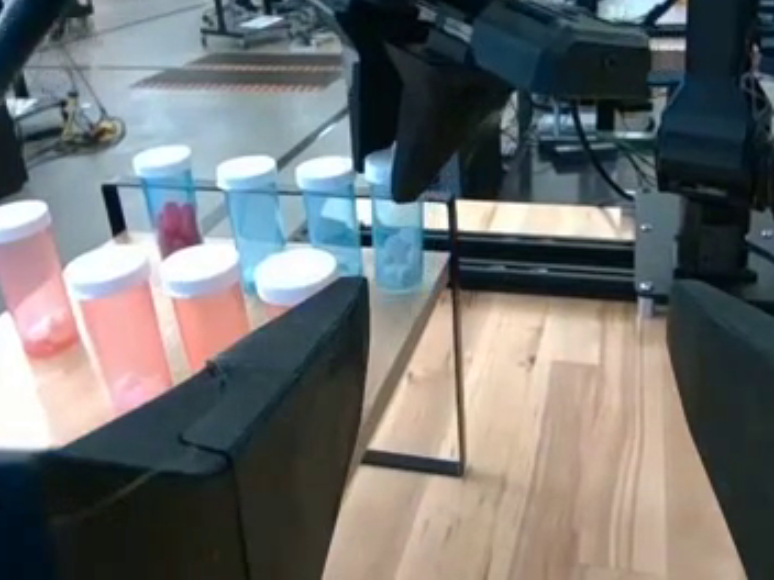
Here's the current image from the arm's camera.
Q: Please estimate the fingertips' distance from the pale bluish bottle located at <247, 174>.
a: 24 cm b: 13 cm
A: a: 24 cm
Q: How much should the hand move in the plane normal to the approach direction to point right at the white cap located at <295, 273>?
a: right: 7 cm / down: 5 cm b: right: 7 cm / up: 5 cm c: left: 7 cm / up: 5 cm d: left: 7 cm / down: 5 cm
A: d: left: 7 cm / down: 5 cm
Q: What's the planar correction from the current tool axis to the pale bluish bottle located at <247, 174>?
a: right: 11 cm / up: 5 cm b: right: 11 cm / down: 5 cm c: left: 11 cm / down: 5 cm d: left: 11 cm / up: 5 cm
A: c: left: 11 cm / down: 5 cm
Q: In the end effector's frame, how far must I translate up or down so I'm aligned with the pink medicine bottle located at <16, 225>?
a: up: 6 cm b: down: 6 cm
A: b: down: 6 cm
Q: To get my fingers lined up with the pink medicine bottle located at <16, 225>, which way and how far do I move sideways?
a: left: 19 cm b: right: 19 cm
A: a: left: 19 cm
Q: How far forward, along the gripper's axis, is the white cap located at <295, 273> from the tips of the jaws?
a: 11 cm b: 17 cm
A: a: 11 cm
